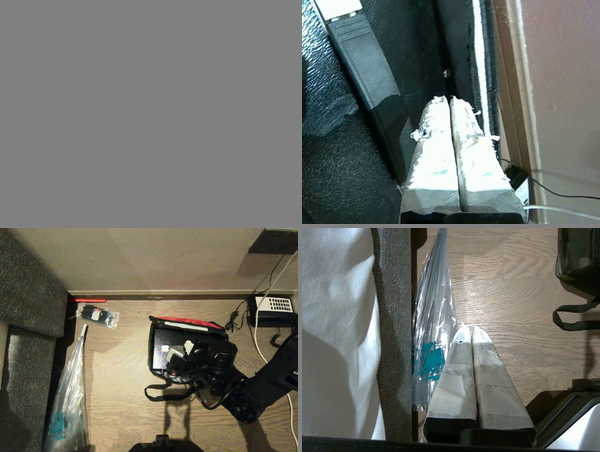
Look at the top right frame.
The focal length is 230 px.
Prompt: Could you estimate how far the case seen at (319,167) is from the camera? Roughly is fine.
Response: about 15 cm

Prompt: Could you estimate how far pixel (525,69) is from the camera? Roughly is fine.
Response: about 40 cm

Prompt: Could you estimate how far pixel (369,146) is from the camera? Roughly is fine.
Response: about 17 cm

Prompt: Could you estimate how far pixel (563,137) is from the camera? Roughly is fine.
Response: about 41 cm

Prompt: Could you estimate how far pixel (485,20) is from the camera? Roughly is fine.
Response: about 18 cm

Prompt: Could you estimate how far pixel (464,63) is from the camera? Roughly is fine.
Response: about 20 cm

